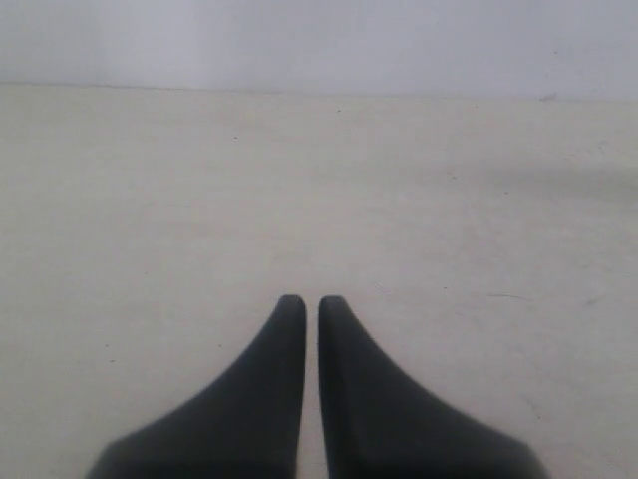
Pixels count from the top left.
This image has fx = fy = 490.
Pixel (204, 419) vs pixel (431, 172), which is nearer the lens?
Pixel (204, 419).
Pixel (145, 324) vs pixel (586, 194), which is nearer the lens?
Pixel (145, 324).
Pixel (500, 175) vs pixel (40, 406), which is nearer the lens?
Pixel (40, 406).
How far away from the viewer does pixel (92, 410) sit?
About 26.6 cm.
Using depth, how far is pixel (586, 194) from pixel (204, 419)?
About 47.6 cm.
